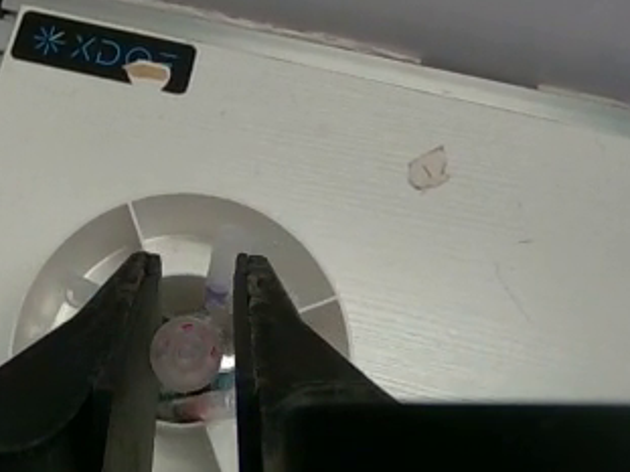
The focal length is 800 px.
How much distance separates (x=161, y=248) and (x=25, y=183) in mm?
132

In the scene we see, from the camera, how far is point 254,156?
0.473 meters

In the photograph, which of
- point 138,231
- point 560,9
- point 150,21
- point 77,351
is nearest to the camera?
point 77,351

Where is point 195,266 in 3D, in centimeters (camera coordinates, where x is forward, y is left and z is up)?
(36.0, 5.5, -1.3)

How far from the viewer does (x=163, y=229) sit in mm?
367

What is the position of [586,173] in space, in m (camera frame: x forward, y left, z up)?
(0.504, -0.164, 0.039)

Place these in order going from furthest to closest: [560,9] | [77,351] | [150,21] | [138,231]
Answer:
[150,21] > [560,9] > [138,231] > [77,351]

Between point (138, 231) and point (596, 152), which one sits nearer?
point (138, 231)

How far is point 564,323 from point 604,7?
0.179 meters

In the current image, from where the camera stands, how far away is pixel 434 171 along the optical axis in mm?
489

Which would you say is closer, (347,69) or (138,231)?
(138,231)

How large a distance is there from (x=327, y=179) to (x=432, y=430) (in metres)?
0.444

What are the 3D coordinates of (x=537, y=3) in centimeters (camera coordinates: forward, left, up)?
(45.6, -12.5, 13.2)

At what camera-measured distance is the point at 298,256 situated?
0.366 m

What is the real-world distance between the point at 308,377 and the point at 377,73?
441mm

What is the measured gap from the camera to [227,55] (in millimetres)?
488

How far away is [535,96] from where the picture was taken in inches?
20.84

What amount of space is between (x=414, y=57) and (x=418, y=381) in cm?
21.2

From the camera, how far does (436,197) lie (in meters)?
0.484

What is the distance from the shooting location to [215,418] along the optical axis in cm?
32.7

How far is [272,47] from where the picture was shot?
503mm

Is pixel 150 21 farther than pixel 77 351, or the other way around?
pixel 150 21

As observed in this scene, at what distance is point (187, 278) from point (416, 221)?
18.6 centimetres
